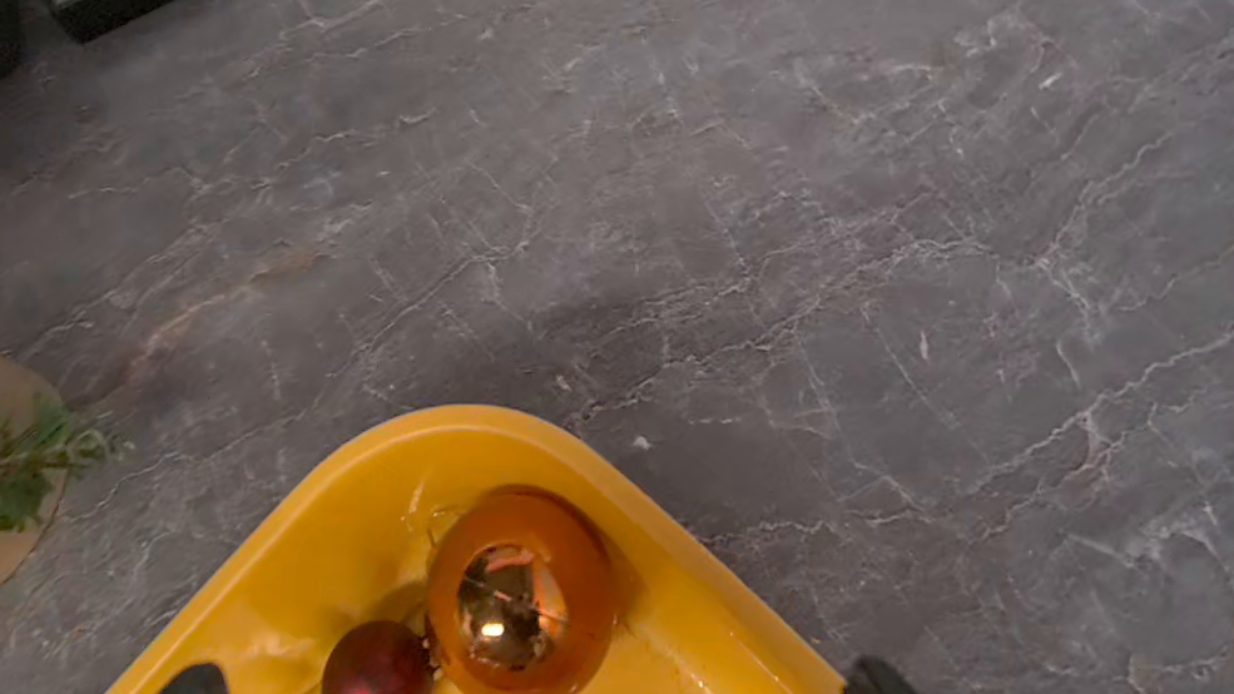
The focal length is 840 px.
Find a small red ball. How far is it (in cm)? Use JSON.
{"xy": [380, 667], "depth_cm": 21.2}
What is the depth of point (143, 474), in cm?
27.5
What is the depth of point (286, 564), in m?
0.20
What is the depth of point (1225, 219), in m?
0.25
